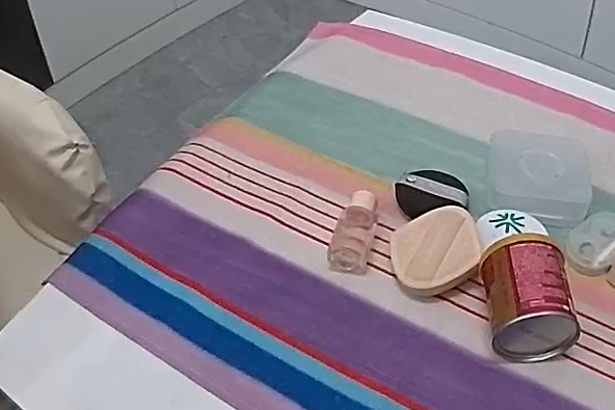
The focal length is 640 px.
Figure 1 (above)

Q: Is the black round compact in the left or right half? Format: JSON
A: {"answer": "right"}
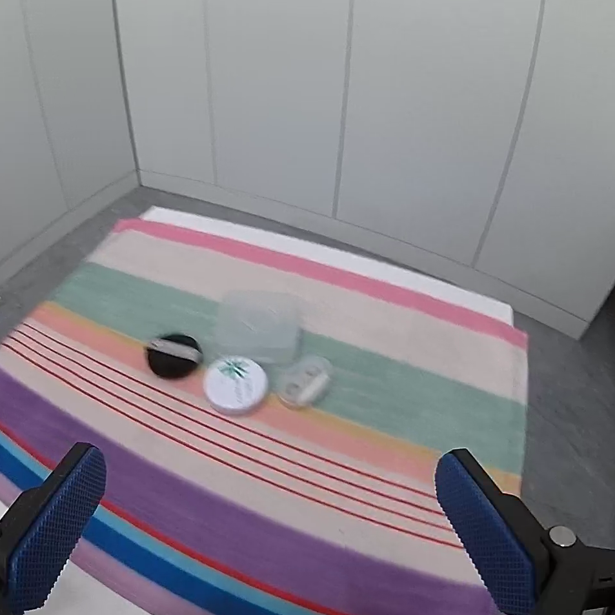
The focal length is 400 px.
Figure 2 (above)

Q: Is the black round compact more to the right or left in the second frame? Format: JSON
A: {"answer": "left"}
